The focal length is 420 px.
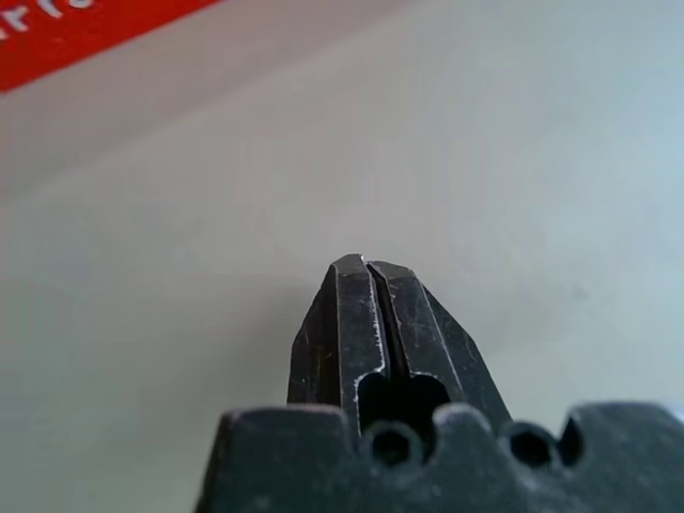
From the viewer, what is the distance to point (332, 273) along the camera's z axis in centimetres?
7.9

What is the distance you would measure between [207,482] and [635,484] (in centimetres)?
4.5

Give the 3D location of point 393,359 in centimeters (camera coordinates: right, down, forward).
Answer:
(0.9, 1.6, 6.5)

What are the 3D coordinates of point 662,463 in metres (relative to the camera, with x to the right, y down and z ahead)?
(0.036, 0.023, 0.046)

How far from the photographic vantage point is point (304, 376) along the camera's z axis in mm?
67

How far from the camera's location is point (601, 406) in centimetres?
5.1

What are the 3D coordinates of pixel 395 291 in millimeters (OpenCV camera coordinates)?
(11, 6, 75)

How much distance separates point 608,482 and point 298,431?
1.34 inches

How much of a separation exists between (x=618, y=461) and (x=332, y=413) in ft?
0.106

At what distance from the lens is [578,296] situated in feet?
0.388

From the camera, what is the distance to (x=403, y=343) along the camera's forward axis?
6.6 centimetres

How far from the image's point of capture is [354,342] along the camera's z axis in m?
0.065

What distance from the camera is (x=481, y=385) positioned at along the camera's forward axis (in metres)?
0.062

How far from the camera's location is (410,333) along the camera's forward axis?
6.7 centimetres

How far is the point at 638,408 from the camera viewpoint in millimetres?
51
